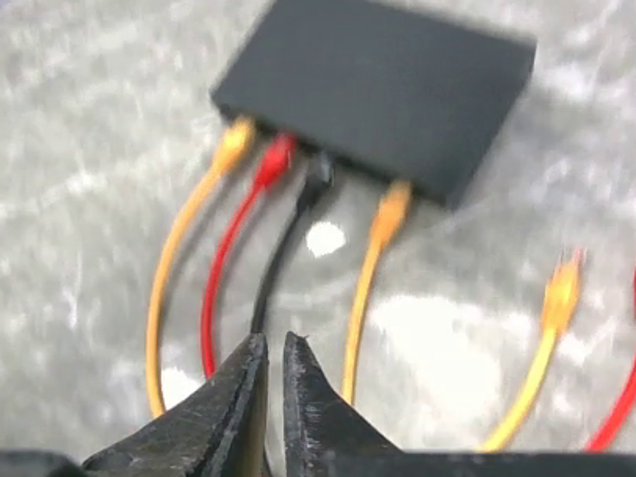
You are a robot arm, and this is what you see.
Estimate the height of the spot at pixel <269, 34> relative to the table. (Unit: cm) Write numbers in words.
two centimetres
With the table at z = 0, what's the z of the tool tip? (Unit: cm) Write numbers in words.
seventeen centimetres
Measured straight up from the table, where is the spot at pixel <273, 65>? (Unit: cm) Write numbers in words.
two centimetres
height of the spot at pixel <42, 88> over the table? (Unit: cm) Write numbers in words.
zero centimetres
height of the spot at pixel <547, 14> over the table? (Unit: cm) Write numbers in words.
zero centimetres
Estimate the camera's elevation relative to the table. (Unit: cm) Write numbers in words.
thirty-two centimetres
